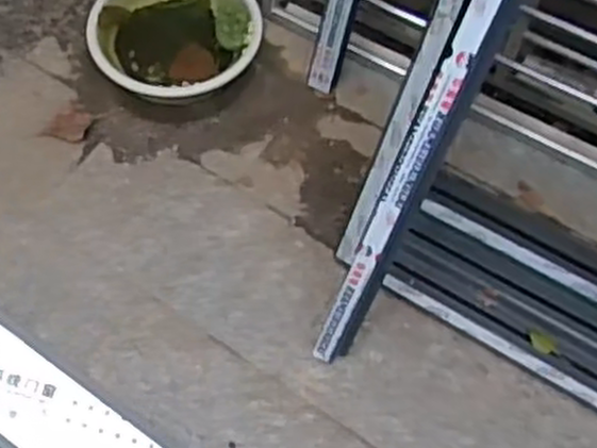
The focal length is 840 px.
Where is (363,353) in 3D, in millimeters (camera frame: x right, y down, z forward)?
(115, 236, 1556)

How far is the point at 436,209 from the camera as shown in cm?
174.3

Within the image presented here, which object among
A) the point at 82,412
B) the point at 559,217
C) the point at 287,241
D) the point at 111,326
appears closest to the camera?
the point at 82,412

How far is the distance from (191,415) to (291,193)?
1.661ft

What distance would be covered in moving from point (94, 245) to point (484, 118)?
857 millimetres

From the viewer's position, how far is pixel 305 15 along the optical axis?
1.94 m

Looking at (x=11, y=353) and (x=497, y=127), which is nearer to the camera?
(x=11, y=353)

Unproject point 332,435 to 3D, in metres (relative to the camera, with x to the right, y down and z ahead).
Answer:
(0.057, 0.368, 1.475)

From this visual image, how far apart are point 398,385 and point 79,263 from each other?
62.2cm

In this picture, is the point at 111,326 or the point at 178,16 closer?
the point at 111,326

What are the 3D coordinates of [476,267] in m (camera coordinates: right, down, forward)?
(0.329, 0.084, 1.656)

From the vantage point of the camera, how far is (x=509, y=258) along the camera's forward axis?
168.9cm

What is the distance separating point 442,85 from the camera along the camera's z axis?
119.0 centimetres

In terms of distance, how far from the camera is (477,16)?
1118mm

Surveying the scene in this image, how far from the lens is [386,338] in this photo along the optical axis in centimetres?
157.3

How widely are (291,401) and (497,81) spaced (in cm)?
83.8

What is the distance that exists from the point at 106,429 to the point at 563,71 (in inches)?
68.30

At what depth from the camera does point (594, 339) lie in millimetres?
1571

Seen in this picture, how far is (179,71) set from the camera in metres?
1.75

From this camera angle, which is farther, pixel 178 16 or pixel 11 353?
pixel 178 16

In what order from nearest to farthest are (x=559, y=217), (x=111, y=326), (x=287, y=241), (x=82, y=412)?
(x=82, y=412) → (x=111, y=326) → (x=287, y=241) → (x=559, y=217)

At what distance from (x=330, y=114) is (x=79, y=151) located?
0.54 m

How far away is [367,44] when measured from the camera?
70.99 inches
